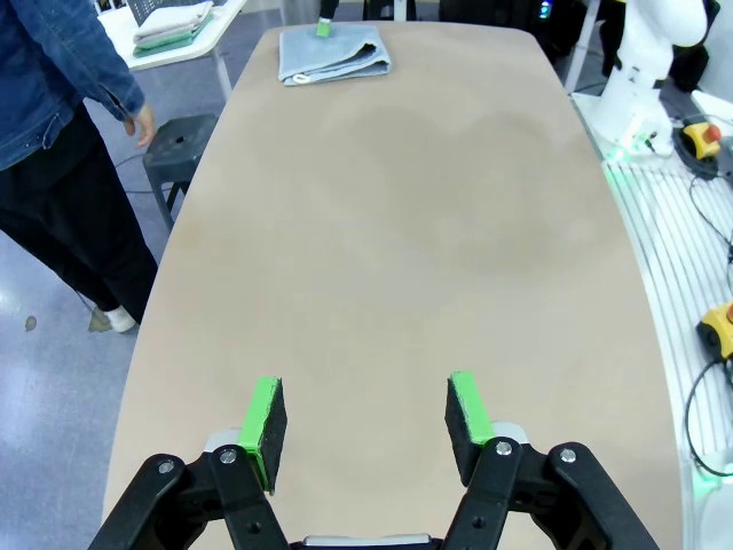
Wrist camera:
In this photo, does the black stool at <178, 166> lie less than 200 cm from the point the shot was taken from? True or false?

True.

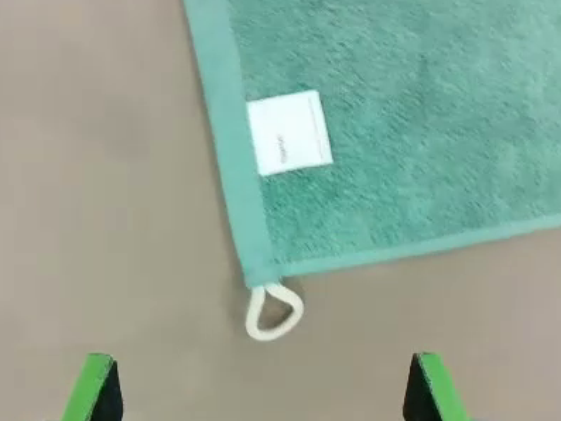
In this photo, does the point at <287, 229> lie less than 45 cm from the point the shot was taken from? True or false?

True.

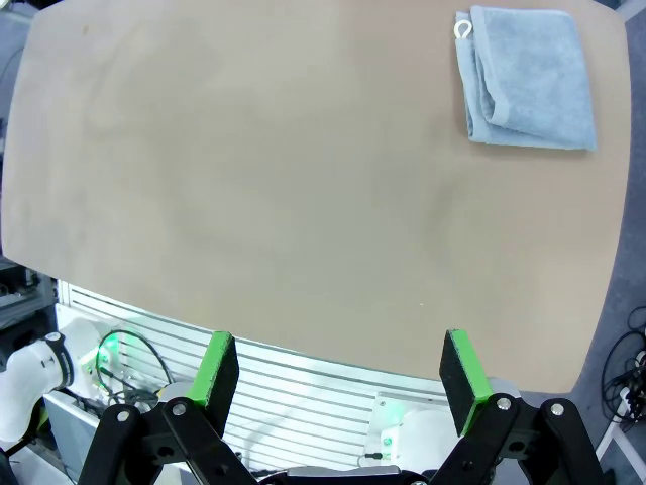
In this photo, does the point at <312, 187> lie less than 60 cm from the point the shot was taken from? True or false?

True.

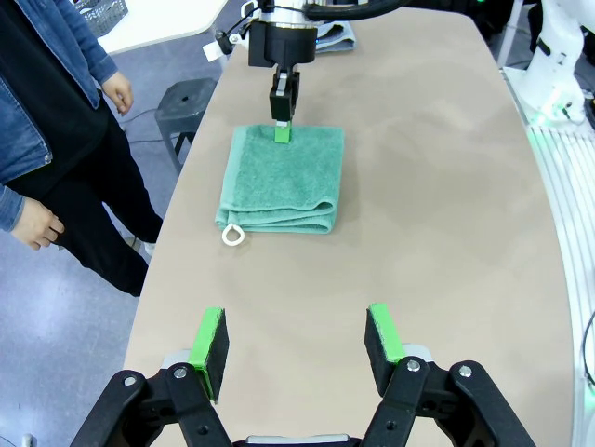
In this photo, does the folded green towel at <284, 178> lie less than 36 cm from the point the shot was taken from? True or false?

False.

